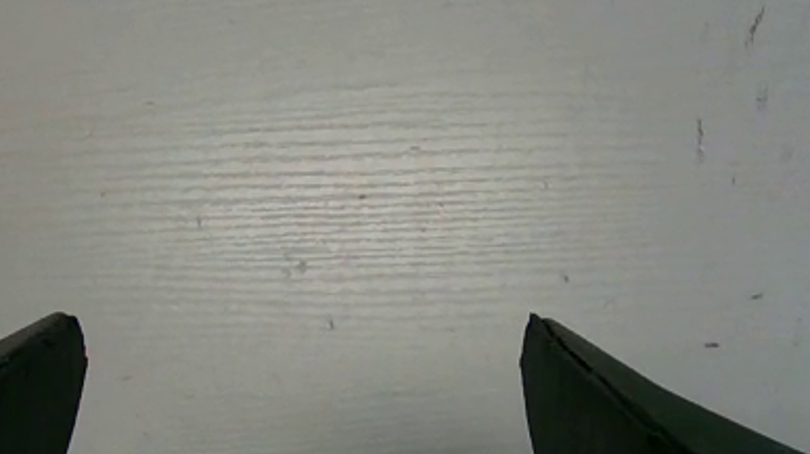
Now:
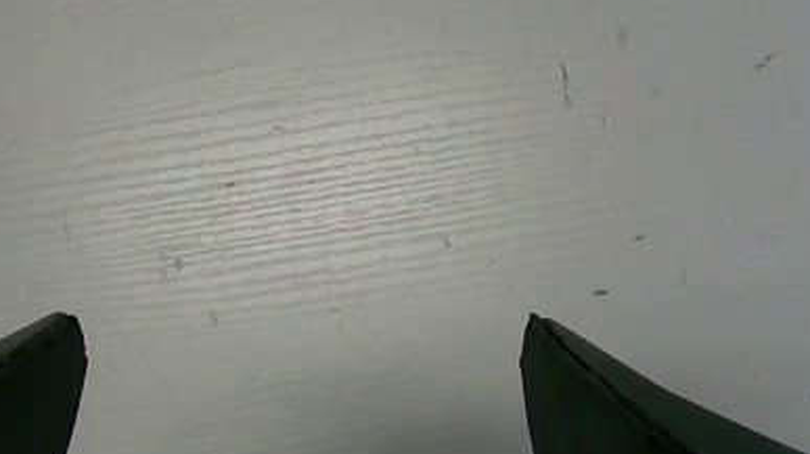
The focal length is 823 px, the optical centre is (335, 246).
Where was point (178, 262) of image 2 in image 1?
[303, 264]
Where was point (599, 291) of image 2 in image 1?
[711, 344]
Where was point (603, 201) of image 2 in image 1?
[725, 257]
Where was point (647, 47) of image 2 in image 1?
[785, 112]
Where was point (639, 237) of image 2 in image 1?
[756, 296]
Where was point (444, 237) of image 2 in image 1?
[564, 272]
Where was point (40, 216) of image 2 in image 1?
[175, 204]
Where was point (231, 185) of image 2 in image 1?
[362, 197]
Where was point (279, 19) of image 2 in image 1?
[427, 45]
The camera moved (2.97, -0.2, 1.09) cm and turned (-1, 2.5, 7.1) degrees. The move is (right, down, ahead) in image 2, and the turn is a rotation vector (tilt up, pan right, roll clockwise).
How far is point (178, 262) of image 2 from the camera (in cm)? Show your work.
In image 1: (303, 264)
Lens distortion: small
With the camera's turn undone = (303, 264) rotated by (1, -2.5, -7.1) degrees = (269, 256)
Shift in x = 269 - 178 = 91 px
Pixels from centre = 269 - 335 = -66 px
Depth = (focal length · move right - pixels from centre · move ahead) / shift = (823 · 2.97 - (-66) · 1.09) / 91 = (2444.31 - (-71.94)) / 91 = 2516.25 / 91 = 27.7 cm
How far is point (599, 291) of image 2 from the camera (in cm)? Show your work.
In image 1: (711, 344)
Lens distortion: small
With the camera's turn undone = (711, 344) rotated by (1, -2.5, -7.1) degrees = (676, 284)
Shift in x = 676 - 599 = 77 px
Pixels from centre = 676 - 335 = 341 px
Depth = (focal length · move right - pixels from centre · move ahead) / shift = (823 · 2.97 - 341 · 1.09) / 77 = (2444.31 - 371.69) / 77 = 2072.62 / 77 = 26.9 cm
